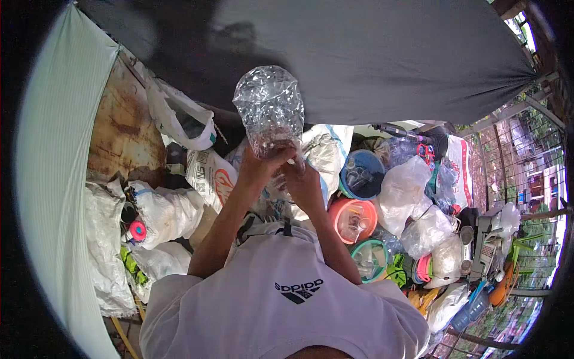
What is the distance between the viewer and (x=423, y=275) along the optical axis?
1153 millimetres

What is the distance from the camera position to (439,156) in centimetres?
152.6

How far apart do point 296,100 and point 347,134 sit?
84.4 centimetres

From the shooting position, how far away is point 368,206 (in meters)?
1.301

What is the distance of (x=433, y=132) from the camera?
4.740 ft

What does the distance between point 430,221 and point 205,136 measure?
5.345ft

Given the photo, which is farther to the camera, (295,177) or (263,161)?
(295,177)

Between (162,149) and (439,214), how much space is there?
2.270 m

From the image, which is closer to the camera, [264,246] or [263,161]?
[263,161]

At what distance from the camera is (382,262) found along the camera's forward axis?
118.8 cm

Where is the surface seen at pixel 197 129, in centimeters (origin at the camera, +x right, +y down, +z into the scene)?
(-71.2, -26.3, 112.0)

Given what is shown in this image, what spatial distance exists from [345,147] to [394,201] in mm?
492

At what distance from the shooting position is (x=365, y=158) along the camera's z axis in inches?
51.74

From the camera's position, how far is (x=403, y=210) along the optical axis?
1.083 meters

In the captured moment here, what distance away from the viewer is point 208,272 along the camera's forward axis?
0.317 m

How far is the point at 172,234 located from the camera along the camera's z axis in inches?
35.11

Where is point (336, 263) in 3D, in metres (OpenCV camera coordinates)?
(0.089, 0.229, 0.388)

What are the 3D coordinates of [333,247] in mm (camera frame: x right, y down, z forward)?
(77, 178, 377)

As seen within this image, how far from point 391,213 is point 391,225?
6.49 inches

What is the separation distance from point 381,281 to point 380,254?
3.359ft
